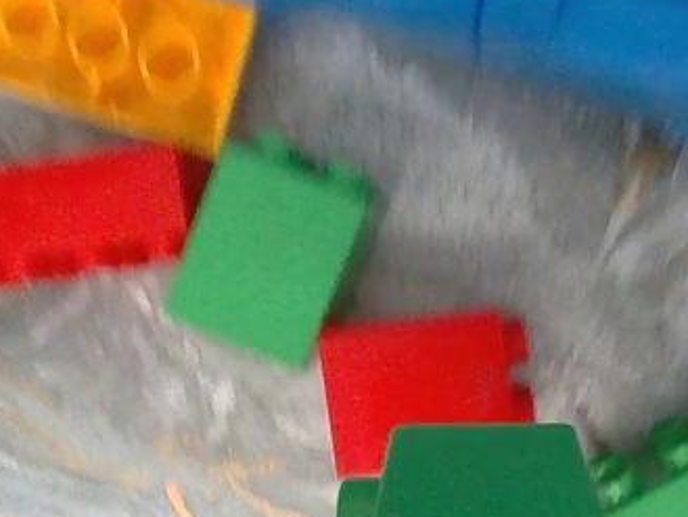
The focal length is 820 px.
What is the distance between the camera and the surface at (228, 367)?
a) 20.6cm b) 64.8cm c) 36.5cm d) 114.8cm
a
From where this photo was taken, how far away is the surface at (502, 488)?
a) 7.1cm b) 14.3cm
a
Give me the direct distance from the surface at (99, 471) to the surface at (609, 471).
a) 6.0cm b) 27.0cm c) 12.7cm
c
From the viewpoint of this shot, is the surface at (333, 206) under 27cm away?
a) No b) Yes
b
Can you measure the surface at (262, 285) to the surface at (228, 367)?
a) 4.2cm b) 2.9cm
a
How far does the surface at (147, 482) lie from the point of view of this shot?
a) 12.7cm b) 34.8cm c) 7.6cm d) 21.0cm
d
